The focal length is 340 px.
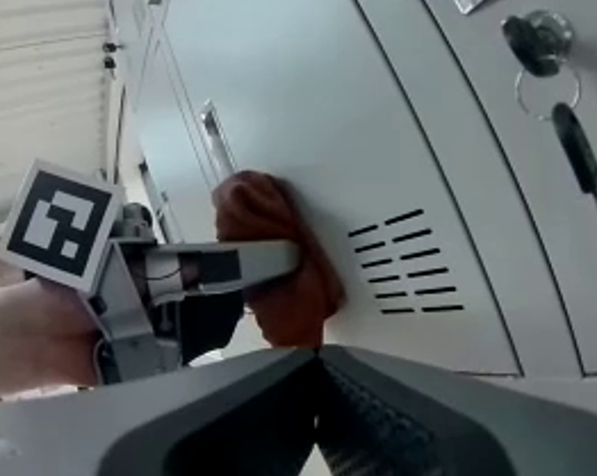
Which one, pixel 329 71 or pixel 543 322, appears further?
pixel 329 71

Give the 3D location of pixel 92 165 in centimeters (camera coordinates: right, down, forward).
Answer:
(-256.4, -83.4, 387.2)

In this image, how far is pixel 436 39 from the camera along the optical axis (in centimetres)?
12.5

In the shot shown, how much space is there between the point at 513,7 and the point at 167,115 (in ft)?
1.458

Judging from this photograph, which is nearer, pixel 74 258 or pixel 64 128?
pixel 74 258

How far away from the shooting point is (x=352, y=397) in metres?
0.090

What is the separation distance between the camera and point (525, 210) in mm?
124

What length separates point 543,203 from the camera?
11.7cm

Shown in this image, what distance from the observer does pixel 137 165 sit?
3819 mm

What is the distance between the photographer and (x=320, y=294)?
255 mm

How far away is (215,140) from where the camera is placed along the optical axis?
339 mm

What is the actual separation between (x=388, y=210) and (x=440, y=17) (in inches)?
4.06

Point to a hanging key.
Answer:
[582,160]

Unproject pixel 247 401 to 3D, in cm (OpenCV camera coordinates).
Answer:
(-1.2, 3.9, 7.9)

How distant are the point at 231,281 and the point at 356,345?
0.109 m

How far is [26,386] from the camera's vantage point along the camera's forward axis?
0.611 ft

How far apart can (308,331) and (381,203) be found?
0.368 ft

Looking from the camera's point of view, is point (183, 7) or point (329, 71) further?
point (183, 7)
